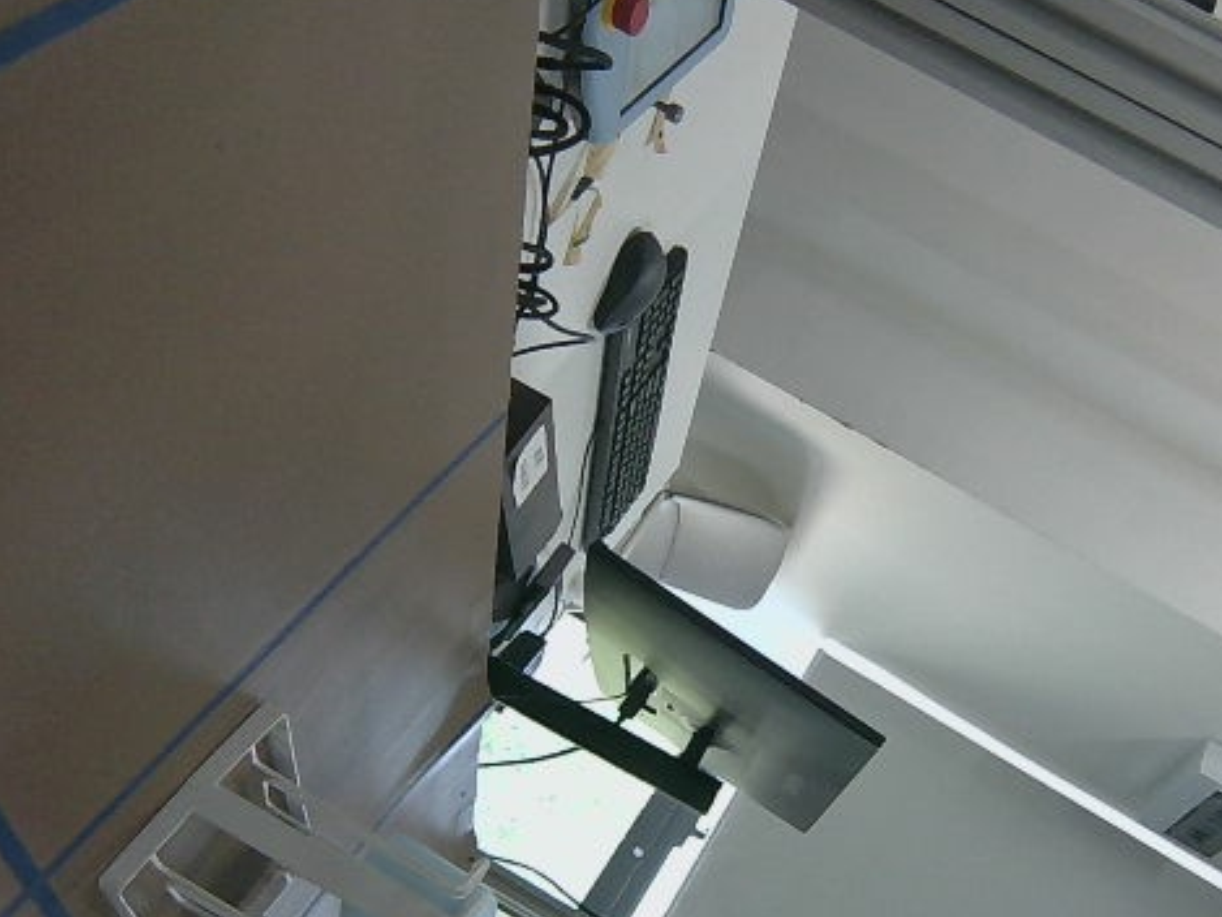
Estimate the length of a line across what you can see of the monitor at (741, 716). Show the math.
Actual size: about 31.2 cm
Opposite edges: (584, 609), (842, 785)
Apparent size = sqrt((842 - 584)^2 + (785 - 609)^2) = 312 px
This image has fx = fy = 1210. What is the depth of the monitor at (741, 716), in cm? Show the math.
Depth = focal length * actual size / apparent size = 1210 * 31.2 / 312 = 121.0 cm
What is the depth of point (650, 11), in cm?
88.4
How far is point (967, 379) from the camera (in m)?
2.551
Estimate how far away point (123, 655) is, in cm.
55.3
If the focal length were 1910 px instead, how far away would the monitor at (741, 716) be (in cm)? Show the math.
Depth = focal length * actual size / apparent size = 1910 * 31.2 / 312 = 191.0 cm
